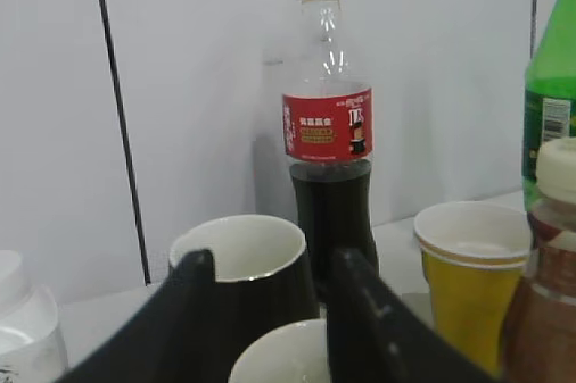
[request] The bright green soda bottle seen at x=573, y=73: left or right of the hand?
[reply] right
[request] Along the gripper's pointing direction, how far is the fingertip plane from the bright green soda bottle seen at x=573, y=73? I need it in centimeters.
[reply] 21.8
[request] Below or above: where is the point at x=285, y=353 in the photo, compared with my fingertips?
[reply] below
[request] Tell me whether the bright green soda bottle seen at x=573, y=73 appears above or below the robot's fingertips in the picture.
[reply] above
